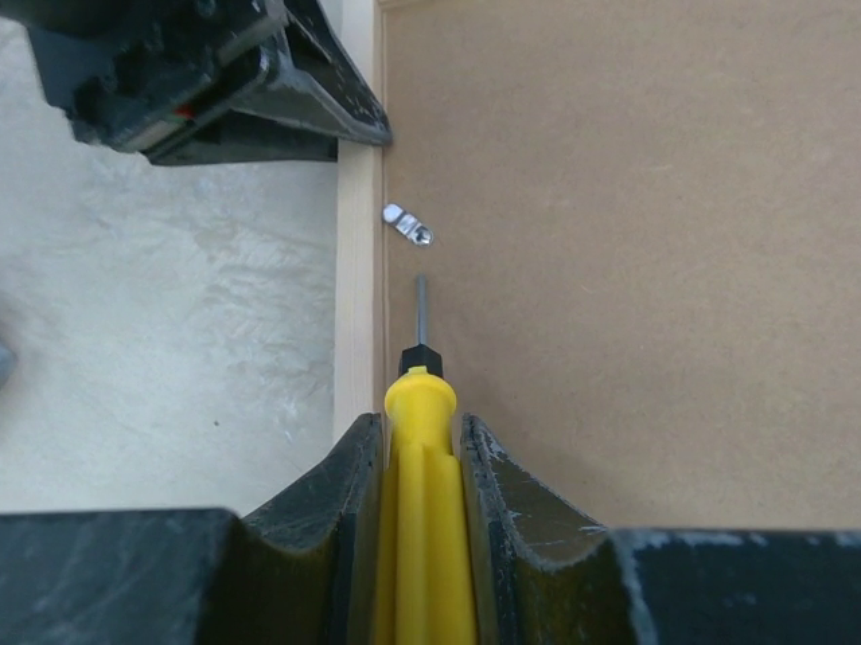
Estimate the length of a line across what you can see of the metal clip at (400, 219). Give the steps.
True size ≈ 2.3 cm
Edges: (383, 207), (431, 242)
Size in the image = √((431 - 383)² + (242 - 207)²) = 59 px
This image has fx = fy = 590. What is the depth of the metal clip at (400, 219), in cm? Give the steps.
Distance from the camera = focal length · true size / size in the image = 590 · 2.3 / 59 = 23.0 cm
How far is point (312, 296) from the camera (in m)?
0.234
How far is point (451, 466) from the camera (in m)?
0.122
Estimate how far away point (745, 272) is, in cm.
19.0
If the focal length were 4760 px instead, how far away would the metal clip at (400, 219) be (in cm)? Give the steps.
Distance from the camera = focal length · true size / size in the image = 4760 · 2.3 / 59 = 185.6 cm
